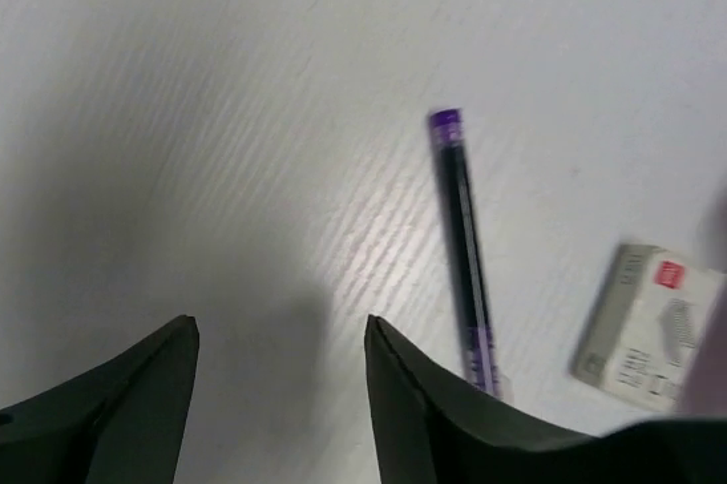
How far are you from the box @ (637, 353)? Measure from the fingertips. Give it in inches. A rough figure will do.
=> 5 in
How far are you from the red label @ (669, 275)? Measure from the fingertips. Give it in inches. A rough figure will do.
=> 5 in
